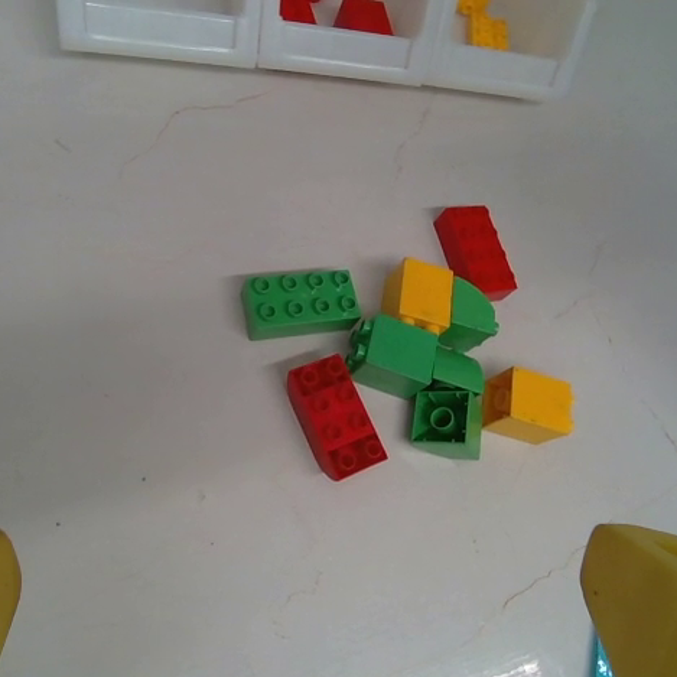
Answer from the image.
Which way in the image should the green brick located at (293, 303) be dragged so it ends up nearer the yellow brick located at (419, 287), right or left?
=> Right
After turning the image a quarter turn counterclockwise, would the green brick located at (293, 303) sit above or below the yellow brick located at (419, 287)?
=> Below
